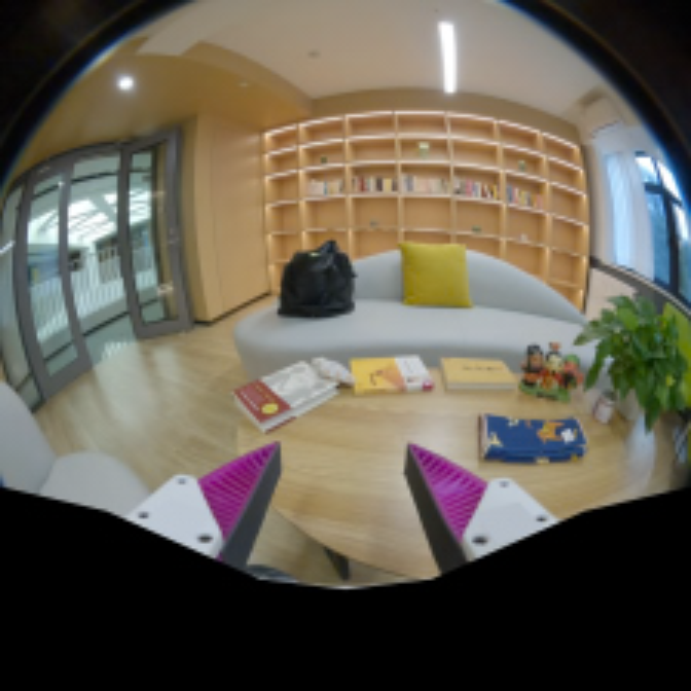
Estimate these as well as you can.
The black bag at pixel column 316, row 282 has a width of 0.4 metres.
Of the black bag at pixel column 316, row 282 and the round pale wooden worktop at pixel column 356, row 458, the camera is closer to the round pale wooden worktop.
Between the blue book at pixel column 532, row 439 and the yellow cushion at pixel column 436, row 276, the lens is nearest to the blue book.
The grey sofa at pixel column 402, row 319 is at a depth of 1.3 metres.
